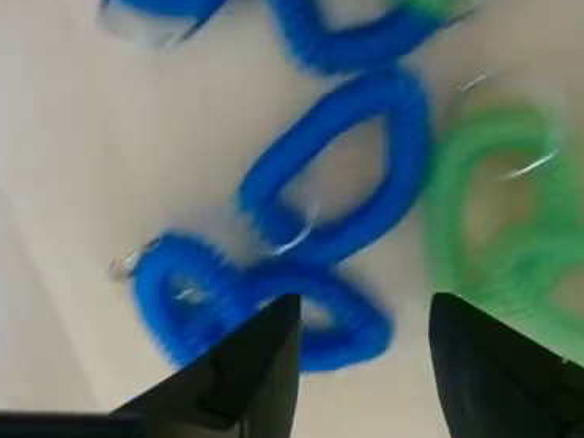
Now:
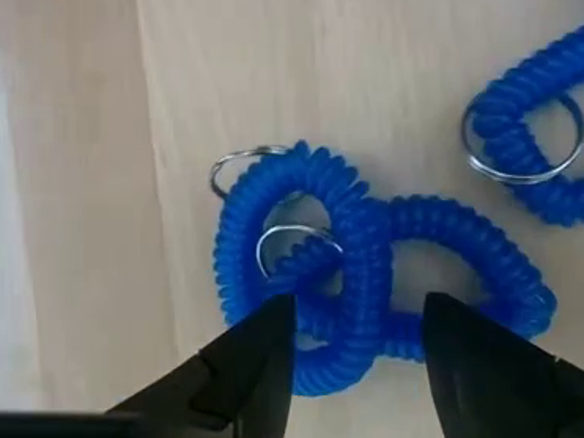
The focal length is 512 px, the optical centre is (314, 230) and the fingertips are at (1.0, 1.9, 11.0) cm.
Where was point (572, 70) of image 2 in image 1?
[298, 154]
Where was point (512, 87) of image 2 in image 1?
[259, 175]
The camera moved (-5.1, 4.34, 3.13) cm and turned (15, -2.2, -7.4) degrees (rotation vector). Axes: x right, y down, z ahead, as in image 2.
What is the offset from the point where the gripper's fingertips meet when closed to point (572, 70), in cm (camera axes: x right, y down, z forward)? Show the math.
In image 1: (298, 154)
Lens distortion: small
Corrected for the turn = (298, 154) rotated by (-15, 2.2, 7.4) degrees = (319, 288)
Shift in x = 319 - 572 = -253 px
Pixels from centre = 319 - 314 = 5 px
Depth = (focal length * move right - pixels from centre * move ahead) / shift = (512 * (-5.1) - 5 * 3.13) / (-253) = (-2611.2 - 15.65) / (-253) = -2626.85 / (-253) = 10.4 cm
Right of the camera = (x - centre x) * depth / focal length = (572 - 314) * 10.4 / 512 = 5.2 cm
Down from the camera = (y - centre y) * depth / focal length = (70 - 230) * 10.4 / 512 = -3.2 cm
Offset = (right, down, depth) - fingertips = (5.2, -3.2, 10.4) - (1.0, 1.9, 11.0) = (4.2, -5.1, -0.6) cm
If I closed now, would that point be between the fingertips? no
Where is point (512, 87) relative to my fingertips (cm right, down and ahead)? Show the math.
In image 1: (259, 175)
Lens distortion: small
Corrected for the turn = (259, 175) rotated by (-15, 2.2, 7.4) degrees = (278, 304)
Shift in x = 278 - 512 = -234 px
Pixels from centre = 278 - 314 = -36 px
Depth = (focal length * move right - pixels from centre * move ahead) / shift = (512 * (-5.1) - (-36) * 3.13) / (-234) = (-2611.2 - (-112.68)) / (-234) = -2498.52 / (-234) = 10.7 cm
Right of the camera = (x - centre x) * depth / focal length = (512 - 314) * 10.7 / 512 = 4.1 cm
Down from the camera = (y - centre y) * depth / focal length = (87 - 230) * 10.7 / 512 = -3.0 cm
Offset = (right, down, depth) - fingertips = (4.1, -3.0, 10.7) - (1.0, 1.9, 11.0) = (3.1, -4.9, -0.3) cm
If I closed now, would that point be between the fingertips? no
